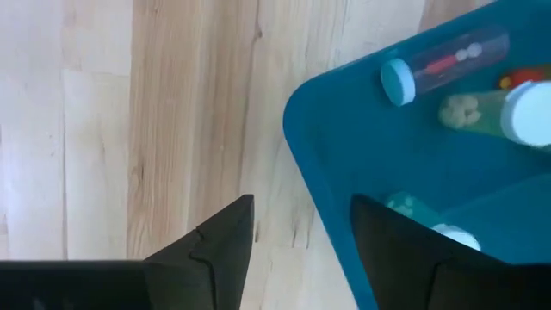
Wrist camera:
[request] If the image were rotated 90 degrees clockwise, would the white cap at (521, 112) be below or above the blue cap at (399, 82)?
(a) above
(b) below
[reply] (b)
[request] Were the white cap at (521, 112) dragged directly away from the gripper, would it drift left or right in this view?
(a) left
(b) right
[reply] (b)
